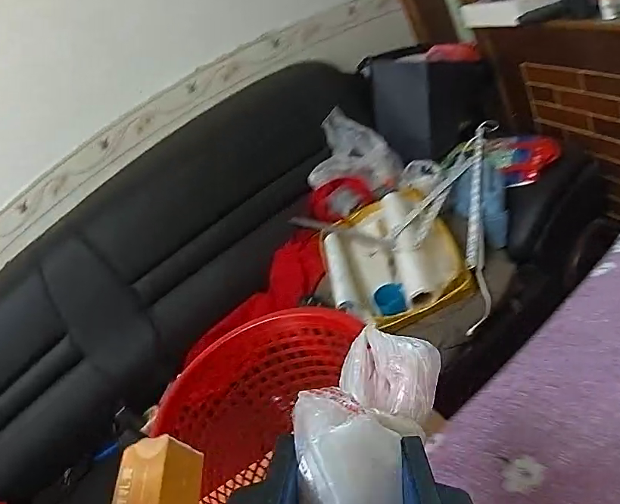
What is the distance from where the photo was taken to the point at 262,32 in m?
1.34

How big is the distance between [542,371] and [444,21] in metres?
1.31

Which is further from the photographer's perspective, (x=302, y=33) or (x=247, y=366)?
(x=302, y=33)

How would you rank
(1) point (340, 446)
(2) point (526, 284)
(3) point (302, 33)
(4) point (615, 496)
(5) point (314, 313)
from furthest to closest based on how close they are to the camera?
(3) point (302, 33)
(2) point (526, 284)
(5) point (314, 313)
(4) point (615, 496)
(1) point (340, 446)

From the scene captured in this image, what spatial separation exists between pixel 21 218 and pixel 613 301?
1.38 meters

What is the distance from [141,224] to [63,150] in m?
0.38

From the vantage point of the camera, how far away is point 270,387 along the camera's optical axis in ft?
1.41

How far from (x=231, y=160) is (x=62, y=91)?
559 mm

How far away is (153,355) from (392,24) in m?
1.32

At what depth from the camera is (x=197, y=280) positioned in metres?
1.12

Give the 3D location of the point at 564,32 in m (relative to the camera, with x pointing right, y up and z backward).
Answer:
(0.526, 0.497, -0.815)

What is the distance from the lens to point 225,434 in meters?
0.41

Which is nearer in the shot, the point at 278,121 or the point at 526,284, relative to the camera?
the point at 526,284

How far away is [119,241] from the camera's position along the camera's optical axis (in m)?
1.08

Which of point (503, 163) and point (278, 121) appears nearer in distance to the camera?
point (503, 163)

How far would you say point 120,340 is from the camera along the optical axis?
1047 mm

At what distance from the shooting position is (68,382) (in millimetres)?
1017

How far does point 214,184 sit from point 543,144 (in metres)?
0.80

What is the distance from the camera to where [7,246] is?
3.804 feet

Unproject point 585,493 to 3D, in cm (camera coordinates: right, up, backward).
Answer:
(15.4, -12.9, -20.0)

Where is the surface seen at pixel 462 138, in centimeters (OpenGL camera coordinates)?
(39.3, 30.9, -115.4)

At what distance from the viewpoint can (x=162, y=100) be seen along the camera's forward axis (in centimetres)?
127.2

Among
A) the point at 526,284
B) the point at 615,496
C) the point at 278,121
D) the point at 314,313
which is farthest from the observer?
the point at 278,121
